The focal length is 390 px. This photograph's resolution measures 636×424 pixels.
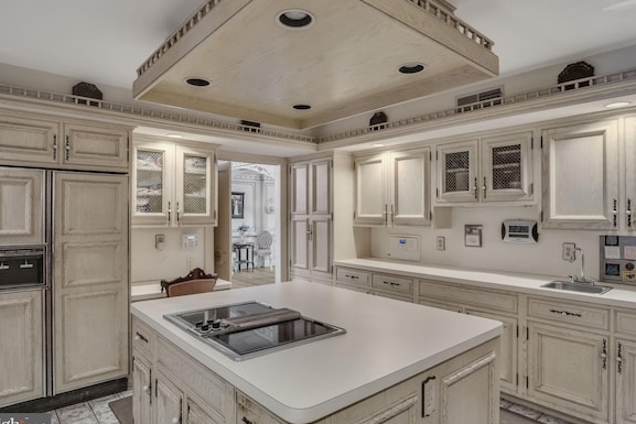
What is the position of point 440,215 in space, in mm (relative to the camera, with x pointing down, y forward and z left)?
(31, 3745, -1184)

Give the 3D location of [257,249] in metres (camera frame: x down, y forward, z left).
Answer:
(0.97, 10.16, 1.56)

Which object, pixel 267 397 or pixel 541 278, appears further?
pixel 541 278

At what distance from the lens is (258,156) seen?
4.77 m

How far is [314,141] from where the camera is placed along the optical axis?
444 cm

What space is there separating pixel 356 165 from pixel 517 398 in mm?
2688

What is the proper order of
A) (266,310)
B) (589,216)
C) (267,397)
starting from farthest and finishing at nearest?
1. (589,216)
2. (266,310)
3. (267,397)

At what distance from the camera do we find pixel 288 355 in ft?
4.76

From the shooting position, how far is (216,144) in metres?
4.00

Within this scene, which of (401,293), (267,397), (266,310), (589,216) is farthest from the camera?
(401,293)

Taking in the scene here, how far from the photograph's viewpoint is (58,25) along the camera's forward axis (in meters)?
2.24

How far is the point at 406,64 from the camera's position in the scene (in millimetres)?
1421

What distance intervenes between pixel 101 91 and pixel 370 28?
2.87 m

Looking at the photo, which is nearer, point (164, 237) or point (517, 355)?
point (517, 355)

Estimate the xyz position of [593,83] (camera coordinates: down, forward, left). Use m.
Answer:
(-0.86, 2.54, -1.84)

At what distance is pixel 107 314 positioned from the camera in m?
3.13

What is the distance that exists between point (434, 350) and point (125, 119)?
9.26ft

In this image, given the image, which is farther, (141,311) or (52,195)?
(52,195)

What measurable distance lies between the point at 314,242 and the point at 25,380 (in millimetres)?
2817

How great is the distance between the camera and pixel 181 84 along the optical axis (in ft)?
5.14

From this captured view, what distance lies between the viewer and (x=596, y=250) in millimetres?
2946

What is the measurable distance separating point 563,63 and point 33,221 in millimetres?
3951

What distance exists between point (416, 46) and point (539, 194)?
2.27 m
